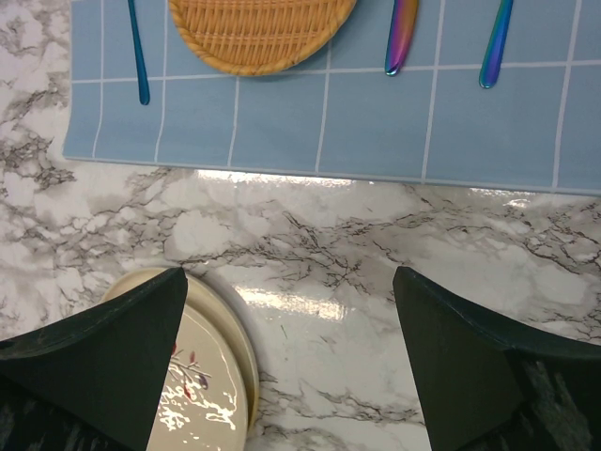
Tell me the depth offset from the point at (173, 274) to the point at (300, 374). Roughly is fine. Around 19 centimeters
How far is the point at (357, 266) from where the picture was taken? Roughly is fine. Around 30 centimeters
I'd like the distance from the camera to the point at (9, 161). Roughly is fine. Around 45 centimeters
